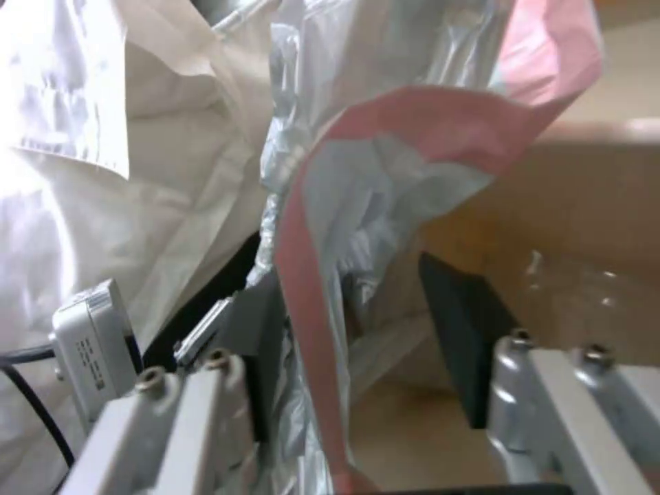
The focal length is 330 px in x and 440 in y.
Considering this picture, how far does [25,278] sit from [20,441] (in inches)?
4.68

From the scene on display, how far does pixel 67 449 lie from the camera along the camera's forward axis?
0.35 metres

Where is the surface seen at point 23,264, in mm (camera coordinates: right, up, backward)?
(-292, -12, -316)

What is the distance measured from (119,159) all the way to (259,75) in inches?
9.56

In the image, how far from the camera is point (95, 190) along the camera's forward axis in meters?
0.34

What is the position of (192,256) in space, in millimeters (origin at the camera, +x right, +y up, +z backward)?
(-163, -7, -397)

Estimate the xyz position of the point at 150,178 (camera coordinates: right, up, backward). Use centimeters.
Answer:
(-19.3, 5.7, -35.9)

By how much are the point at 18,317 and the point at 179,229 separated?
0.16 m

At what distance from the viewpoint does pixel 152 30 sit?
0.985ft

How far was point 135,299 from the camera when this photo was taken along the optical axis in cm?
36.8

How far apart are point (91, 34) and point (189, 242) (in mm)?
178

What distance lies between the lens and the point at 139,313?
14.66 inches

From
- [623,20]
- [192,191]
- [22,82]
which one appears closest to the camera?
[623,20]

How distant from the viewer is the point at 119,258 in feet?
1.15

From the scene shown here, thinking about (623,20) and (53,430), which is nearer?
(623,20)

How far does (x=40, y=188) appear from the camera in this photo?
32.4 cm

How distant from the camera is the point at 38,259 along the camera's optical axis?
32.0 centimetres

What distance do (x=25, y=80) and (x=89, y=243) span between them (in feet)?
0.39

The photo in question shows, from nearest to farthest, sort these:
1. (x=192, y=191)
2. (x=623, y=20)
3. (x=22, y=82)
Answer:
(x=623, y=20) < (x=22, y=82) < (x=192, y=191)

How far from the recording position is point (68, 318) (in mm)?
142

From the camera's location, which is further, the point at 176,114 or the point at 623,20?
the point at 176,114

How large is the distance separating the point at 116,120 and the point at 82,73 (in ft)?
0.15

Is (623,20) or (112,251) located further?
(112,251)
